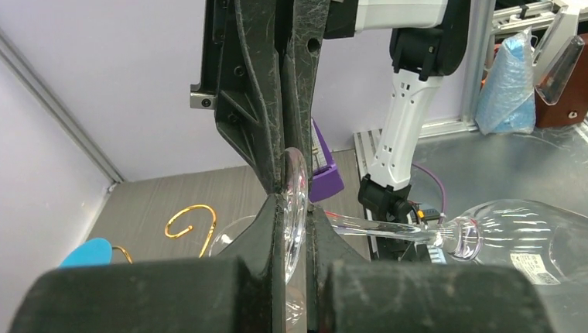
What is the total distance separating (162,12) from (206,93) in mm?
602

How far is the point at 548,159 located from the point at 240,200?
71.7cm

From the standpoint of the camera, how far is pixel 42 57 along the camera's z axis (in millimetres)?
779

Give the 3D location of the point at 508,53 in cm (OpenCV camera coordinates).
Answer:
(45.5, -24.0, 68.8)

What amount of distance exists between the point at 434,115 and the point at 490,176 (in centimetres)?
22.0

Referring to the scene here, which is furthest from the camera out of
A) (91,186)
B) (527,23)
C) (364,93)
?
(527,23)

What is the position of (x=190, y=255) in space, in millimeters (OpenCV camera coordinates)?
(-231, 200, 755)

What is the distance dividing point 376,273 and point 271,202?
0.107 meters

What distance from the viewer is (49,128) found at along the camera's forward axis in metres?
0.843

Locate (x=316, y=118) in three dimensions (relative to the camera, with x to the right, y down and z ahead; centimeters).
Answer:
(6.1, -12.8, 88.5)

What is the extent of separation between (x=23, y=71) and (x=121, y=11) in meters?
0.289

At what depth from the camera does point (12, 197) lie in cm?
73.4

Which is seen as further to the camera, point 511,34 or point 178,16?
point 511,34

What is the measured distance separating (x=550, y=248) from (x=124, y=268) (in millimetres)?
719

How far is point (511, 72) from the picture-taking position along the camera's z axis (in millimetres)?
701

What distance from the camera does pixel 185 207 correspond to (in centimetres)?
86.7

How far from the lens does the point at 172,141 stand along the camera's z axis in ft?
3.091

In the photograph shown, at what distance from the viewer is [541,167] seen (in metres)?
0.706

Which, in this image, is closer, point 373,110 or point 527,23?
point 373,110

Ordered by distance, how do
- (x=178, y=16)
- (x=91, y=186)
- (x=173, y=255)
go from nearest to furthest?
(x=178, y=16) → (x=173, y=255) → (x=91, y=186)

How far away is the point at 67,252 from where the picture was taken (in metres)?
0.844

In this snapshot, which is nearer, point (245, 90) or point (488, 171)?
point (245, 90)

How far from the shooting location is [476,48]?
0.719 metres
